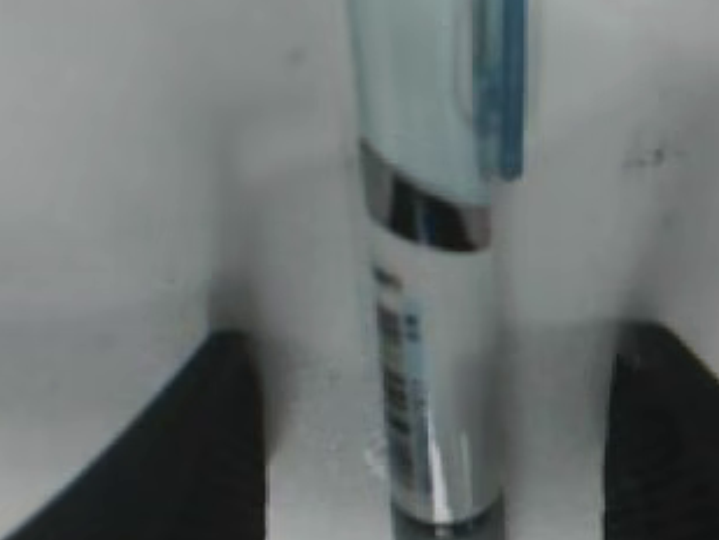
The pale blue pen near column 424, row 171 has a depth from the camera of 10cm.
The distance between the lens and the spot at pixel column 568, row 182 is 11cm.
The estimated distance from the spot at pixel column 89, row 96 to the spot at pixel column 426, row 250 is 3cm.
The actual distance between the spot at pixel column 568, row 182 and the pale blue pen near column 424, row 171 is close to 2cm.
From the spot at pixel column 594, row 140 to the spot at pixel column 322, row 527 it is 6cm.
The z-distance from the camera to the spot at pixel column 322, row 112 is 11cm.
Measured from the camera, the spot at pixel column 426, row 250 is 10cm away.
From the lens, the spot at pixel column 715, row 87 is about 10cm away.
